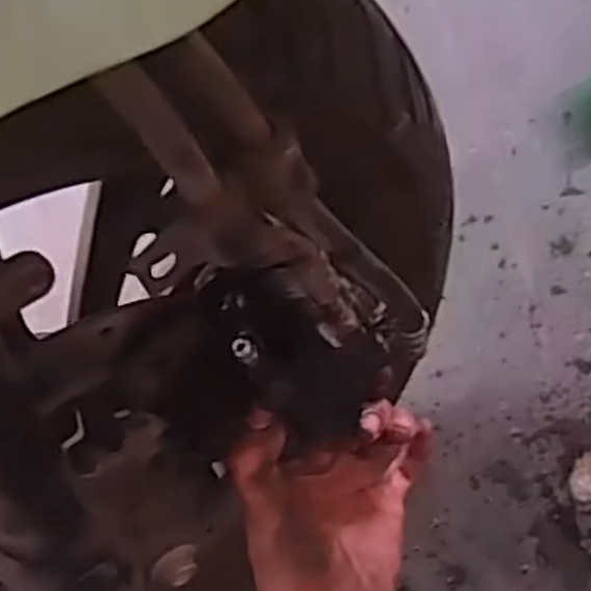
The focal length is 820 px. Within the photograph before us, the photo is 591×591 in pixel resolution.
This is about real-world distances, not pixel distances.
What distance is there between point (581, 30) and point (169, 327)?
460 millimetres

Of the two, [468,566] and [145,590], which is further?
[468,566]

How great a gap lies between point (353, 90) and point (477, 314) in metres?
0.32

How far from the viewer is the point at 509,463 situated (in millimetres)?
576

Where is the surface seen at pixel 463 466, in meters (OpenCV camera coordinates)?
(0.123, 0.125, 0.580)

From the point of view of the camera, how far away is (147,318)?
32.9cm

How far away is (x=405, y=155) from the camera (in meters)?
0.37

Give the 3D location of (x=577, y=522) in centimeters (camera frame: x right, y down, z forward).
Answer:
(20.3, 16.3, 55.9)

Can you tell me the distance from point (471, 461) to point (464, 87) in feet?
0.93

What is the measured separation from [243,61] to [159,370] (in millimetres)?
116

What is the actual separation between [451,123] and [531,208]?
0.09 m

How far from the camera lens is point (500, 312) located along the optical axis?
0.60m

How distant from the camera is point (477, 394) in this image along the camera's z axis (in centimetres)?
59.2

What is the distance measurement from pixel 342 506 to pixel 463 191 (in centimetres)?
30.2

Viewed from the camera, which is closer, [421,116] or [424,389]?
[421,116]

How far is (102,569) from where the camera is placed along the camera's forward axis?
1.036 feet

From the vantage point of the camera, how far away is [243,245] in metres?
0.25

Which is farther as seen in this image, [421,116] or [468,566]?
[468,566]

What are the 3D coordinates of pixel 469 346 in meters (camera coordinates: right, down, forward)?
(0.130, 0.039, 0.602)

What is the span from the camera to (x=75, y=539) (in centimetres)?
29.2

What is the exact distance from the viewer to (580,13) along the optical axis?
64.4 cm
